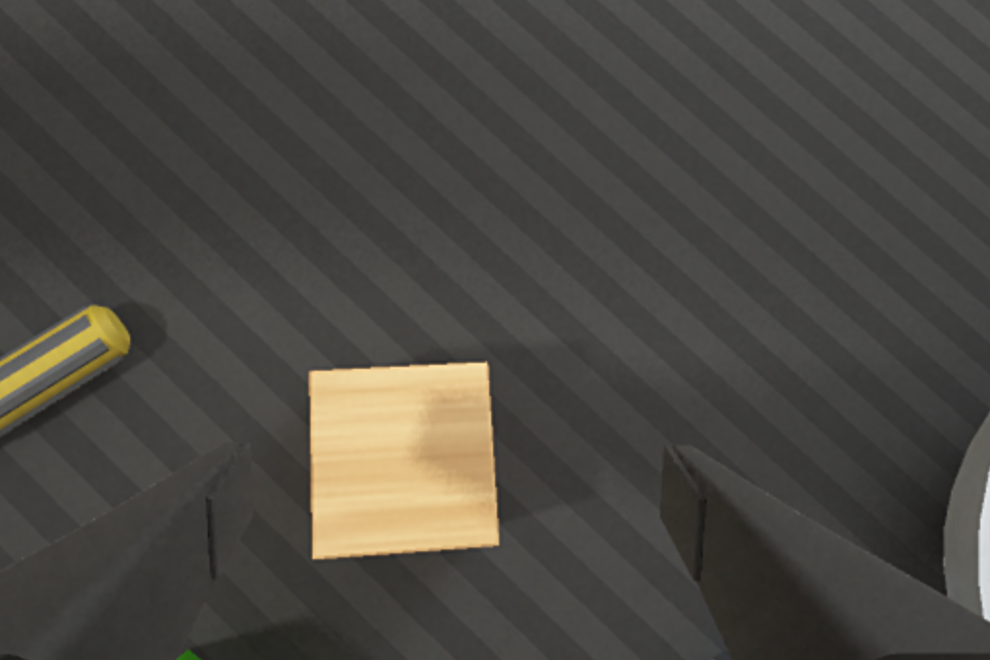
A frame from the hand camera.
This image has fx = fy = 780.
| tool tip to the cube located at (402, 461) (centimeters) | 5.6 |
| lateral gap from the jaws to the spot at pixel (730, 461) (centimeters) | right by 9.7 |
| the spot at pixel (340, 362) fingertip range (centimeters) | 11.7 |
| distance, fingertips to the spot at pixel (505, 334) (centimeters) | 11.8 |
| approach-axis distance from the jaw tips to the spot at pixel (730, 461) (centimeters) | 10.5 |
